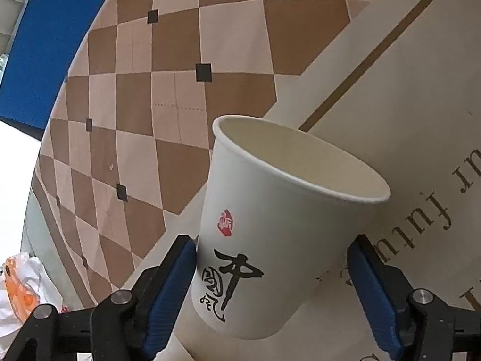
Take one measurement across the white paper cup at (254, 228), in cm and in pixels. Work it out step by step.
Real size ≈ 5.6 cm
Endpoints: (201, 221), (352, 241)
Apparent size = √((352 - 201)² + (241 - 221)²) = 152 px
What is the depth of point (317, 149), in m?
0.14
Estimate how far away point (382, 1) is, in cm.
13.2
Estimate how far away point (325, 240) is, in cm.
9.0
